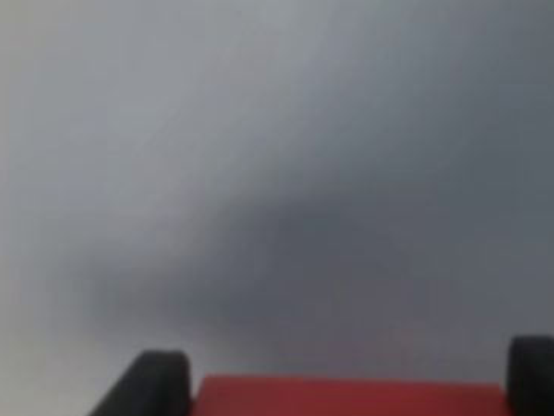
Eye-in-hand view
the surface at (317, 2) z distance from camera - 0.16 m
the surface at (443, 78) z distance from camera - 0.16 m
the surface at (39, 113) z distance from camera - 0.17 m
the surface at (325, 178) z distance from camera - 0.16 m
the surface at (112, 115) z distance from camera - 0.16 m
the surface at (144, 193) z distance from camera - 0.17 m
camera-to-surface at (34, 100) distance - 0.17 m
